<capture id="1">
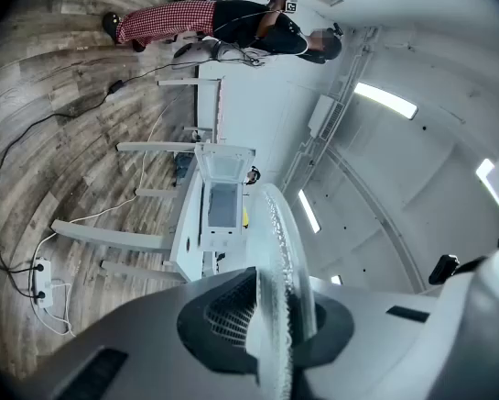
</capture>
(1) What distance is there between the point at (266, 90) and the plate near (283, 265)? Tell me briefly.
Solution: Just about 11.5 ft.
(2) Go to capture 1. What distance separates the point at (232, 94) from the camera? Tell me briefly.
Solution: Estimated at 8.5 ft.
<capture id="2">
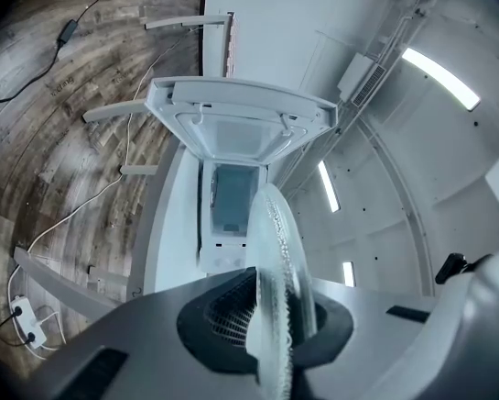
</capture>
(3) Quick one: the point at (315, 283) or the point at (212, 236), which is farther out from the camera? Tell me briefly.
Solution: I'd go with the point at (212, 236).
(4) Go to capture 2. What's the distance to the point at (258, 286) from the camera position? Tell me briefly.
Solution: Somewhere near 0.3 ft.
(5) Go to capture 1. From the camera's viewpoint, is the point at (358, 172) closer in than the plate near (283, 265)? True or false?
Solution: false
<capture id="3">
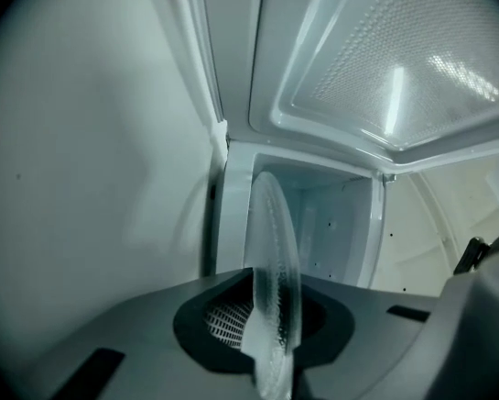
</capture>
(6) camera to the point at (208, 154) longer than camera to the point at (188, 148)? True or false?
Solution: true
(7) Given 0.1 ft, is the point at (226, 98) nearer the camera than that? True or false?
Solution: false
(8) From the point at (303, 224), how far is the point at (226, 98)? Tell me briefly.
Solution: My estimate is 1.2 ft.
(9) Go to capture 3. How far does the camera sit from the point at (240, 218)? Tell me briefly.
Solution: It's about 0.4 ft away.
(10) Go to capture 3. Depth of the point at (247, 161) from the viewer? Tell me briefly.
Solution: Its depth is about 0.5 ft.
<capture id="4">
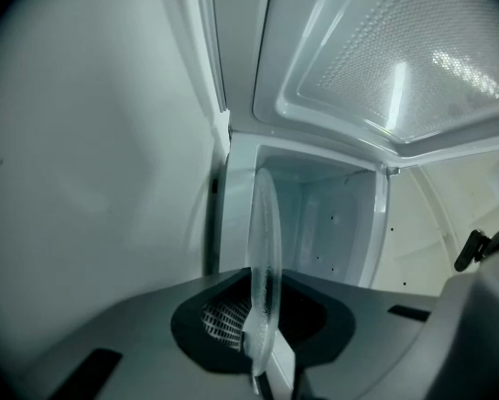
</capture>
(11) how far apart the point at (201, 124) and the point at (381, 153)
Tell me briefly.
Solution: roughly 0.6 ft
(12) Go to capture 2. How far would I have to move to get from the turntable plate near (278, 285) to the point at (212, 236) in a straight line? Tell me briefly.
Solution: Roughly 1.5 ft in a straight line.
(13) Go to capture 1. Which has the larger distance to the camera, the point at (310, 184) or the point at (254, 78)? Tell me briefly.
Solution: It's the point at (310, 184).
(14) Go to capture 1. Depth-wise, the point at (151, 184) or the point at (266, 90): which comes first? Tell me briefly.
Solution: The point at (151, 184) is in front.
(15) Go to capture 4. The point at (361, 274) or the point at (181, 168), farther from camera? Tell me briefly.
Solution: the point at (361, 274)
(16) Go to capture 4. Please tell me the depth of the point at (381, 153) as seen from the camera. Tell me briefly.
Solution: Roughly 0.4 ft.
